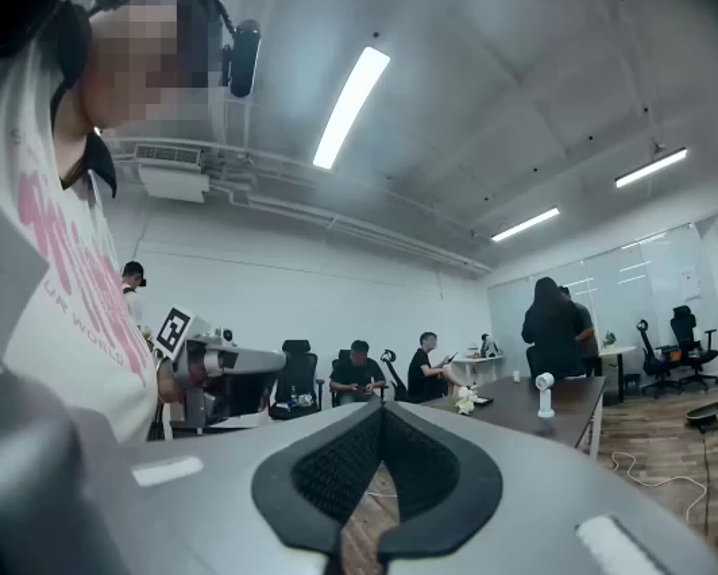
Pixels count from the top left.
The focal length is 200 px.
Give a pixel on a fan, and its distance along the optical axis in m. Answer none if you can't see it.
[543, 394], 0.55 metres
